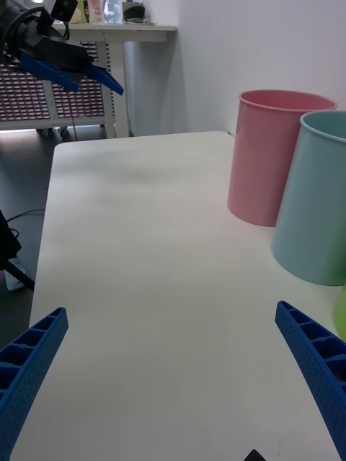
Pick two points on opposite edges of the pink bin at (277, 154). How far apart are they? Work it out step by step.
Physical size ≈ 27.0 cm
Edges: (273, 226), (289, 90)
Size in pixels = √((289 − 273)² + (226 − 90)²) = 137 px
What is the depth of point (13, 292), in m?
1.558
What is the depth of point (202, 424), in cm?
28.1
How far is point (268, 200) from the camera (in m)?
0.529
